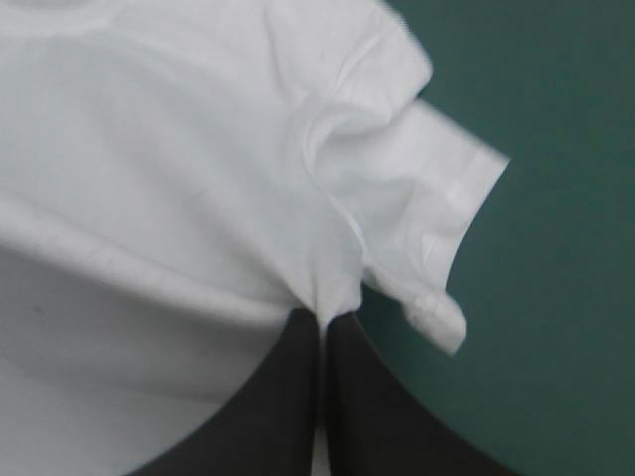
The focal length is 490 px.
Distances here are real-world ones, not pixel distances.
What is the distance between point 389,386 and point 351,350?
0.013m

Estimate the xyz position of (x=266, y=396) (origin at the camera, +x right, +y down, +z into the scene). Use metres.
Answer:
(-0.008, 0.029, 0.080)

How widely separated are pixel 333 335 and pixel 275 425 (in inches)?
1.31

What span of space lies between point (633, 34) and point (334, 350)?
1.064 ft

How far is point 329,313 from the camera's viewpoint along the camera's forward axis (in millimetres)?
116

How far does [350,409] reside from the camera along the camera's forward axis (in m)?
0.077

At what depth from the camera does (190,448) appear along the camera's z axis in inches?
2.53

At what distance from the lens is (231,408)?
0.076 metres

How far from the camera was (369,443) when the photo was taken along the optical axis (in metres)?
0.066

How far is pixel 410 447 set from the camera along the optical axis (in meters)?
0.066

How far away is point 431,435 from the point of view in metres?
0.069

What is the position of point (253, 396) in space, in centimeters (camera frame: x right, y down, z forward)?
(-1.0, 2.9, 8.0)

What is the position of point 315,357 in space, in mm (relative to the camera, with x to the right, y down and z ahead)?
(0, 29, 98)

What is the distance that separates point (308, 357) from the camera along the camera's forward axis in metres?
0.094

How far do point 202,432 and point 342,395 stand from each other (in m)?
0.024

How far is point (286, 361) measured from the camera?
0.299ft
